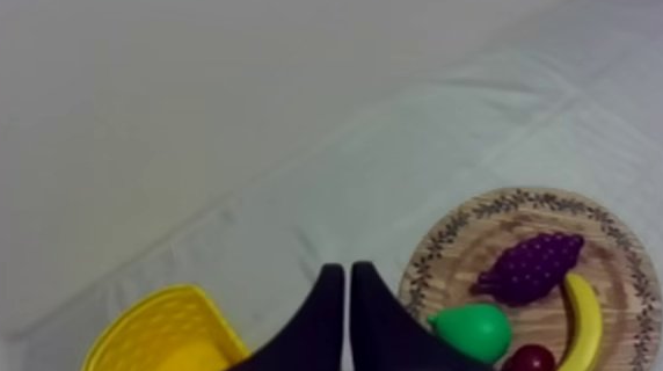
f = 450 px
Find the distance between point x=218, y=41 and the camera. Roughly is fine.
55 cm

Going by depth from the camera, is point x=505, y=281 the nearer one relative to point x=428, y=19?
yes

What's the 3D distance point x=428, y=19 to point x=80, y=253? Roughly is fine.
66 cm

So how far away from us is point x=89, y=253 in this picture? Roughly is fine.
60 cm

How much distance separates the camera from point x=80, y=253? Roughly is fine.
59 cm

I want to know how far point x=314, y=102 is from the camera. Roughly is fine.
68 cm

